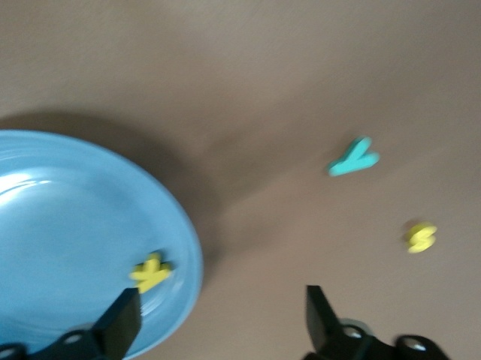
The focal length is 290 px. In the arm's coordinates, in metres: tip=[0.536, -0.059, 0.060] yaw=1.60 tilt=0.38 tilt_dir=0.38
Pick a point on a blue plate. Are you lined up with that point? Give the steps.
Blue plate: pixel (84, 214)
Where the gripper would land: (217, 225)
Offset right in the picture ≈ -0.091 m
Offset up in the picture ≈ 0.023 m
Picture right, in the arm's axes = (cos(yaw), sin(yaw)) = (cos(1.60), sin(1.60)) = (-0.029, 1.000)
Picture up, in the arm's axes = (-sin(yaw), cos(yaw)) = (-1.000, -0.029)
Move = offset right × picture right + offset up × picture up = -0.091 × (-0.029, 1.000) + 0.023 × (-1.000, -0.029) = (-0.020, -0.092) m
Target = tip + move = (0.536, -0.059) + (-0.020, -0.092) = (0.516, -0.151) m
Distance to move = √((-0.020)² + (-0.092)²) = 0.094 m
Lined up (within 0.02 m)? 0.094 ≥ 0.02, so no
